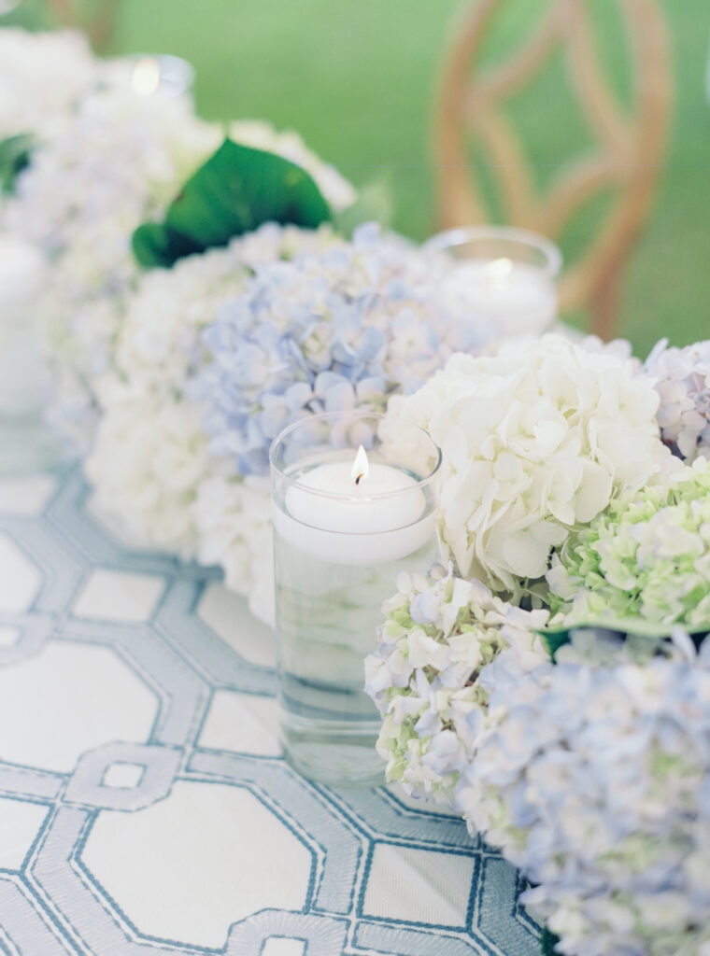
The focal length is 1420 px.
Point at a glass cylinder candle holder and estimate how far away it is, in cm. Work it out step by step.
Position in the image: (343, 579)
Opposite edges: (322, 782), (360, 412)
Size in pixels = √((360 - 322)² + (782 - 412)²) = 372 px
True size ≈ 18.4 cm
Distance from the camera = focal length · true size / size in pixels = 1420 · 18.4 / 372 = 70.2 cm
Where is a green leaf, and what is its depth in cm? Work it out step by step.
Position in the image: (231, 203)
Opposite edges: (133, 242), (309, 175)
Size in pixels = √((309 - 133)² + (242 - 175)²) = 188 px
True size ≈ 11.8 cm
Distance from the camera = focal length · true size / size in pixels = 1420 · 11.8 / 188 = 89.1 cm
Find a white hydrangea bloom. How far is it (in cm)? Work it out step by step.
Position in the image: (168, 422)
Opposite edges: (183, 556), (189, 258)
Size in pixels = √((189 - 183)² + (556 - 258)²) = 298 px
True size ≈ 18.1 cm
Distance from the camera = focal length · true size / size in pixels = 1420 · 18.1 / 298 = 86.2 cm
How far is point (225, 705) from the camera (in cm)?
78.7
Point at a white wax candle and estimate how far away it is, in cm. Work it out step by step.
Position in the image: (356, 515)
Opposite edges: (276, 512), (433, 517)
Size in pixels = √((433 - 276)² + (517 - 512)²) = 157 px
True size ≈ 7.5 cm
Distance from the camera = focal length · true size / size in pixels = 1420 · 7.5 / 157 = 67.8 cm
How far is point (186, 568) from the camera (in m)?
0.89
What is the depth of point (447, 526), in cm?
68.1
